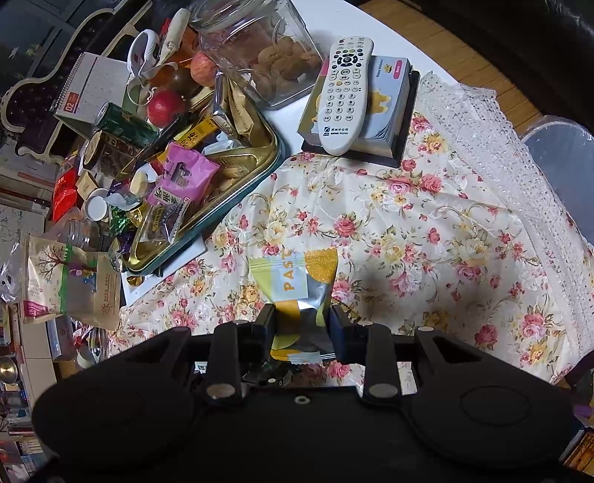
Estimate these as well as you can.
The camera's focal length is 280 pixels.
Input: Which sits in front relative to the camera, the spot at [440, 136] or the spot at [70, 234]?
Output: Going with the spot at [440, 136].
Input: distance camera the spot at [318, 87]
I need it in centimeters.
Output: Close to 30.6 centimetres.
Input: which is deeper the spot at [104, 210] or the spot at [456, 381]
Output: It's the spot at [104, 210].
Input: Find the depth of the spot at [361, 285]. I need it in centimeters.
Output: Approximately 28.2 centimetres.
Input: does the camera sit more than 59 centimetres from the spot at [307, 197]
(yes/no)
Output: No.
